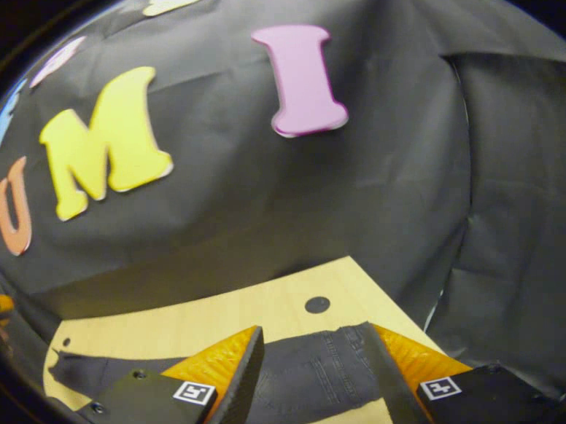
Q: Camera-to-surface at (395, 227) range in cm?
A: 54.7 centimetres
Q: How far is the surface at (413, 208) from me, looking through this camera in cm?
A: 53.0 centimetres
Q: Checking: how far is the surface at (229, 222) from my camera right now in cm?
A: 48.4 centimetres
